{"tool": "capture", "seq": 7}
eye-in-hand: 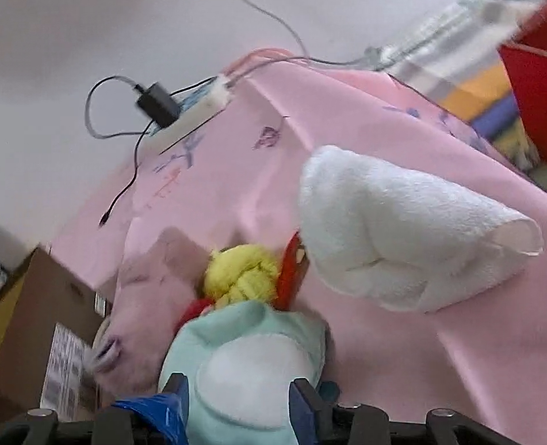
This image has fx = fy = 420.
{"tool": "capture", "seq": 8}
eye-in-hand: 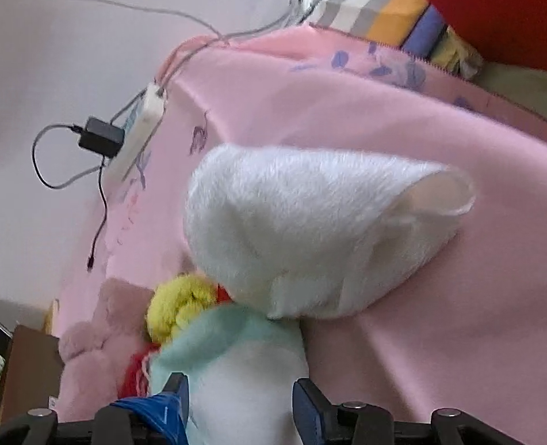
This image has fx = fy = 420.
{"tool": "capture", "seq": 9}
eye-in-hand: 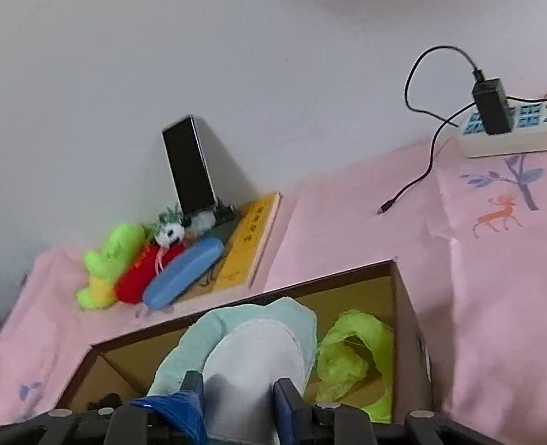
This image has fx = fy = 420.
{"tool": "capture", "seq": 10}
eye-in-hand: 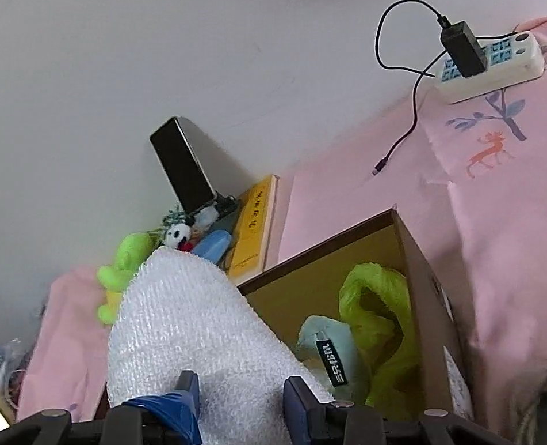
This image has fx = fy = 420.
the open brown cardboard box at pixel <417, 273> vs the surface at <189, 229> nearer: The open brown cardboard box at pixel <417, 273>
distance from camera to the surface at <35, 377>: 75.4 cm
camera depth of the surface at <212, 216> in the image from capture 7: 43.0 cm
